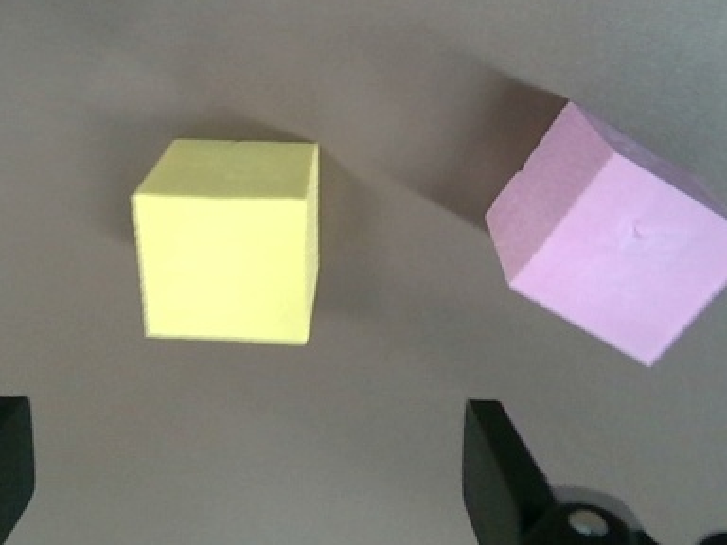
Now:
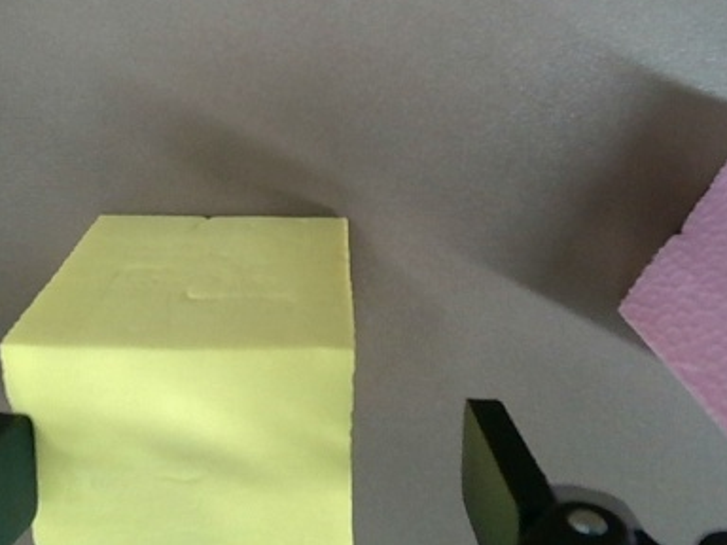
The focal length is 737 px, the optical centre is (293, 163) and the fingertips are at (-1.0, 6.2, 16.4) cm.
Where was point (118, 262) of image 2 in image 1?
[189, 162]
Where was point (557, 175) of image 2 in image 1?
[446, 131]
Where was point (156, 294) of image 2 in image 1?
[209, 176]
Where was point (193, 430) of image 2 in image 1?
[221, 245]
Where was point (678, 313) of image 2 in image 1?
[506, 215]
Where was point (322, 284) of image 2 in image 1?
[297, 173]
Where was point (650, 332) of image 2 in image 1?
[493, 226]
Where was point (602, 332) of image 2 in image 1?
[473, 227]
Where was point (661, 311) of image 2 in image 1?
[500, 214]
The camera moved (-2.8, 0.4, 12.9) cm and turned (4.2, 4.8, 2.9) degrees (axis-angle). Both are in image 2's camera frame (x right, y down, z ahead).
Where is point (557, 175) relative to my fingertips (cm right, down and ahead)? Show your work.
Same point in image 1: (446, 131)
Lens distortion: small
Corrected for the turn = (446, 131) rotated by (-4.2, -4.8, -2.9) degrees = (382, 179)
Disparity in x = 382 - 557 = -175 px
Pixels from centre = 382 - 293 = 89 px
Depth = (focal length · move right - pixels from centre · move ahead) / disparity = (737 · (-2.8) - 89 · 12.9) / (-175) = (-2063.6 - 1148.1) / (-175) = -3211.7 / (-175) = 18.4 cm
Right of the camera = (x - centre x) · depth / focal length = (557 - 293) · 18.4 / 737 = 6.6 cm
Down from the camera = (y - centre y) · depth / focal length = (175 - 163) · 18.4 / 737 = 0.3 cm
Offset = (right, down, depth) - fingertips = (6.6, 0.3, 18.4) - (-1.0, 6.2, 16.4) = (7.6, -5.9, 2.0) cm
Between the fingers? no
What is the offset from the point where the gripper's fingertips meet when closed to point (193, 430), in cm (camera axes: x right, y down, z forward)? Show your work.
Same point in image 1: (221, 245)
Lens distortion: small
Corrected for the turn = (221, 245) rotated by (-4.2, -4.8, -2.9) degrees = (163, 307)
Disparity in y = 307 - 430 = -123 px
Pixels from centre = 307 - 163 = 144 px
Depth = (focal length · move down - pixels from centre · move ahead) / disparity = (737 · 0.4 - 144 · 12.9) / (-123) = (294.8 - 1857.6) / (-123) = -1562.8 / (-123) = 12.7 cm
Right of the camera = (x - centre x) · depth / focal length = (193 - 293) · 12.7 / 737 = -1.7 cm
Down from the camera = (y - centre y) · depth / focal length = (430 - 163) · 12.7 / 737 = 4.6 cm
Offset = (right, down, depth) - fingertips = (-1.7, 4.6, 12.7) - (-1.0, 6.2, 16.4) = (-0.7, -1.6, -3.7) cm
Between the fingers? no
